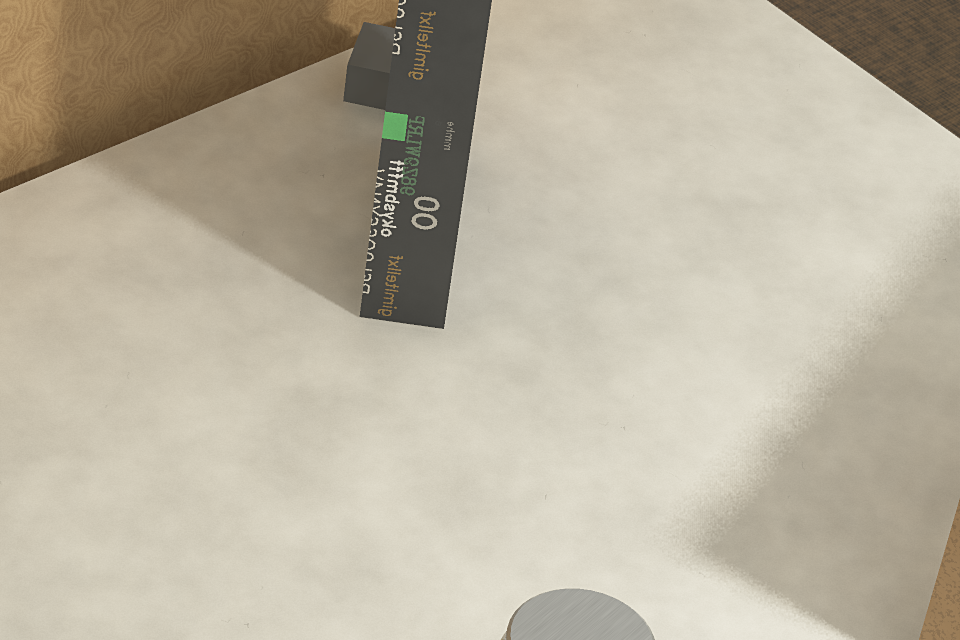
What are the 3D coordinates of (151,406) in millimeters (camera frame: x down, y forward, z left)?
(51, 2002, 194)

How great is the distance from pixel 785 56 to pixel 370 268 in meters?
0.43

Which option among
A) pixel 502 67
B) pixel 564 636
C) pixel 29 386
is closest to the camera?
pixel 564 636

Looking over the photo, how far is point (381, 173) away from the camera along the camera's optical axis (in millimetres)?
2011

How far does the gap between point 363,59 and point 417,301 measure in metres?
0.23

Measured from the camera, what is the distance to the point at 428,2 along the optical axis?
1.93m

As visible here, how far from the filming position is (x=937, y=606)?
6.145 feet

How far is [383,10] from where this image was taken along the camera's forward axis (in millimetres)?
2339

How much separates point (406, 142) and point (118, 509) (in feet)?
0.90

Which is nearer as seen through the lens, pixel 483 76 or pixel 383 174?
pixel 383 174

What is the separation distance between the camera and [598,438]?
2.03 meters

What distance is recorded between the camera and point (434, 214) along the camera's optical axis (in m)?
2.03

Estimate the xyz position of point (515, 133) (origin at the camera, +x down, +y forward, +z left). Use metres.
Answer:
(-0.124, 2.245, -0.024)

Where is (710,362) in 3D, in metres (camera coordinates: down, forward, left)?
(0.026, 2.092, -0.142)

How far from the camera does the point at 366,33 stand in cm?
225.8

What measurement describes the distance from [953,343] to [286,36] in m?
0.50

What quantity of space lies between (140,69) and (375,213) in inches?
9.91

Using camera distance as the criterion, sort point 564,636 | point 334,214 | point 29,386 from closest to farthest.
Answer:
point 564,636 → point 29,386 → point 334,214

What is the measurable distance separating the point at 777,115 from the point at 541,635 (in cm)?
64.3

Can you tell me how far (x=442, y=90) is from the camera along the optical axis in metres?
1.97

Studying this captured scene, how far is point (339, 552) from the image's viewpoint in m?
1.93

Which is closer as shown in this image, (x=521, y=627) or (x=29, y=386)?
(x=521, y=627)

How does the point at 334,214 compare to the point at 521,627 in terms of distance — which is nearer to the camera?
the point at 521,627
